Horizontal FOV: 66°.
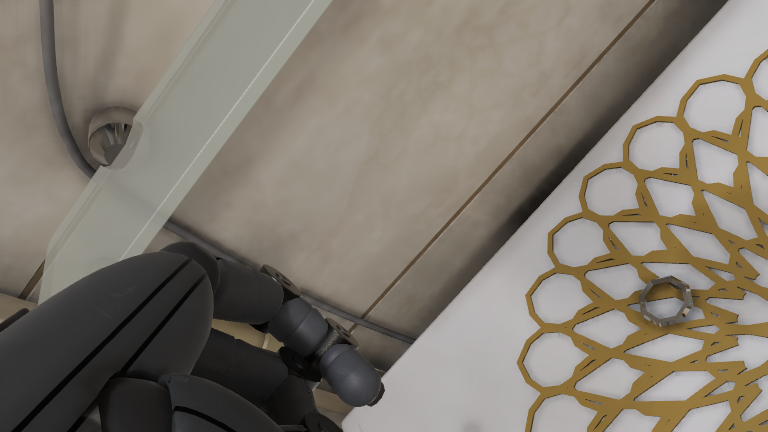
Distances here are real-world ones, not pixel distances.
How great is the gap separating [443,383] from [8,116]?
0.340 m

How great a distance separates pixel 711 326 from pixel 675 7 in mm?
261

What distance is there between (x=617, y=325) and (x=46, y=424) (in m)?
0.364

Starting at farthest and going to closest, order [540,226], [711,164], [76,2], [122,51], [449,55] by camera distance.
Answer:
1. [540,226]
2. [449,55]
3. [711,164]
4. [122,51]
5. [76,2]

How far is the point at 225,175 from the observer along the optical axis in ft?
1.342

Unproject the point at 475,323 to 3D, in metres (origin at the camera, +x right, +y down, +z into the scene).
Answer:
(0.070, 0.083, 0.454)

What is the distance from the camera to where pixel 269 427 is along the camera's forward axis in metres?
0.083

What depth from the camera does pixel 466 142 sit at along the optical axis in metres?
0.465

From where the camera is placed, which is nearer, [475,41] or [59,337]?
[59,337]

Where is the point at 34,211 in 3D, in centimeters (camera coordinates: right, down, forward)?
(-22.3, -0.3, 37.7)

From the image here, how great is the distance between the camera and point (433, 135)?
450mm

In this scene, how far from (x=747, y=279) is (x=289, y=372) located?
29.2cm

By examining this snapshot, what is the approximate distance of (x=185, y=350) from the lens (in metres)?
0.093

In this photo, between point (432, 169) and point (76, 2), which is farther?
point (432, 169)

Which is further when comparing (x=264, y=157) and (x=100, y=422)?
(x=264, y=157)

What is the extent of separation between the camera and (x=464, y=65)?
425 millimetres

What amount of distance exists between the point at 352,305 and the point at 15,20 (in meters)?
0.324

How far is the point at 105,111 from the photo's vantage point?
353 millimetres

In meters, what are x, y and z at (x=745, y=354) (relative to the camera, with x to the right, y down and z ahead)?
(0.194, 0.074, 0.317)

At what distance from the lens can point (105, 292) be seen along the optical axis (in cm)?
9.0

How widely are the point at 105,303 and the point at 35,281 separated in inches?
14.83

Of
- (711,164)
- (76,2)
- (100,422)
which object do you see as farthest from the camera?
(711,164)

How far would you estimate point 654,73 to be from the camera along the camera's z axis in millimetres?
492
